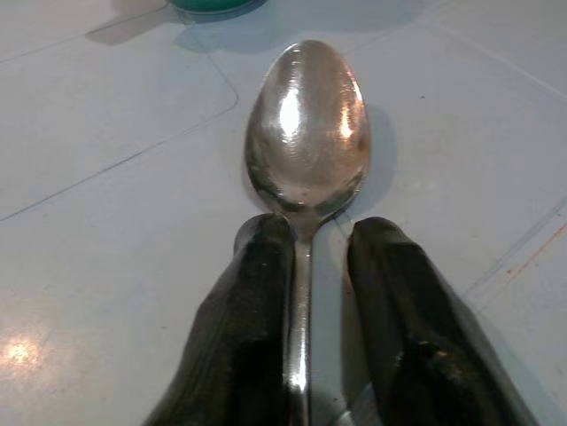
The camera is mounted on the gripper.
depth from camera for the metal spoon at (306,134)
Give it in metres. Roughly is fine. 0.12 metres or so.
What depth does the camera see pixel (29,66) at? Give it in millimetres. Pixel (29,66) sits about 174 millimetres away.
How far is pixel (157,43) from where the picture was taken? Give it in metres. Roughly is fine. That's 0.18 metres.
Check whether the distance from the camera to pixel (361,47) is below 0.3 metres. Yes
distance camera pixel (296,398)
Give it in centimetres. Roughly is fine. It's about 8 centimetres away.
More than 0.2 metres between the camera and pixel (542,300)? No
